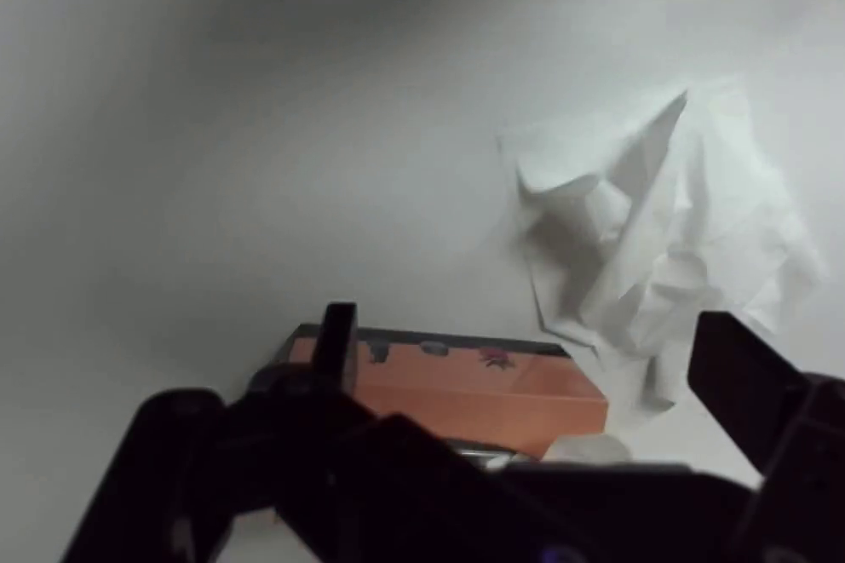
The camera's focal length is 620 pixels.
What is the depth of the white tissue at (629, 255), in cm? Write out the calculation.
Real size ≈ 22.9 cm
Endpoints: (533, 281), (796, 212)
Size in pixels = sqrt((796 - 533)^2 + (281 - 212)^2) = 272 px
Distance from the camera = focal length * real size / size in pixels = 620 * 22.9 / 272 = 52.2 cm
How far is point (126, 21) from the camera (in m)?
0.496
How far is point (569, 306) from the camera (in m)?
0.563
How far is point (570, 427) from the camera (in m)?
0.454
